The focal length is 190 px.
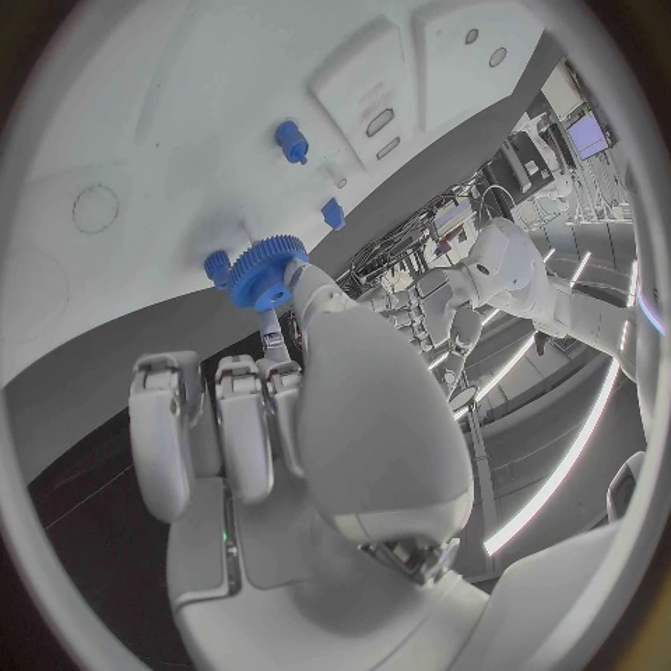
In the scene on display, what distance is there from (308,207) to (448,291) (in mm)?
211

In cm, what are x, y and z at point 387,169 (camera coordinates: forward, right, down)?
(17.8, 6.7, -15.2)

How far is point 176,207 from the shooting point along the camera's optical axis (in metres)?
0.074

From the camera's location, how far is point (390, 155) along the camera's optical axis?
14.4 centimetres

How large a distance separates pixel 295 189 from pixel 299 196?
0.012m

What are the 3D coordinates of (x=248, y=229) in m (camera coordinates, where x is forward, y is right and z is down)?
(0.130, -0.063, -0.066)

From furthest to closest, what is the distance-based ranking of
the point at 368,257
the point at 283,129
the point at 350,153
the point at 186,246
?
the point at 368,257
the point at 350,153
the point at 186,246
the point at 283,129

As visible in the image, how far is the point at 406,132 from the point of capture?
11.8cm

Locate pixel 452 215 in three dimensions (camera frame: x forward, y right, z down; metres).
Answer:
(0.651, 0.530, -0.413)

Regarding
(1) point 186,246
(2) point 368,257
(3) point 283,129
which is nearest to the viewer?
(3) point 283,129

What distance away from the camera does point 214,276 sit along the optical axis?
0.134m

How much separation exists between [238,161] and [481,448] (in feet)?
10.668

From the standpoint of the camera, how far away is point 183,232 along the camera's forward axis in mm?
91

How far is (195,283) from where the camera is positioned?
0.143 m

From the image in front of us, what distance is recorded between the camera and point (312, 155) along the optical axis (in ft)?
0.362

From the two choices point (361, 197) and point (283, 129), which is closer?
point (283, 129)

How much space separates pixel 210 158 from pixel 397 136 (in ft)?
0.471

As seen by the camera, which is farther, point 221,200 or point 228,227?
point 228,227

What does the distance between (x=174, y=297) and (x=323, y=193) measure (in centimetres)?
15.8

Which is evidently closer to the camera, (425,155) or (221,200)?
(221,200)

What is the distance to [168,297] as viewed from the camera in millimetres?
127

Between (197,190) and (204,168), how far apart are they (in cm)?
1.2

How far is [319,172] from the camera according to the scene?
13.1 centimetres
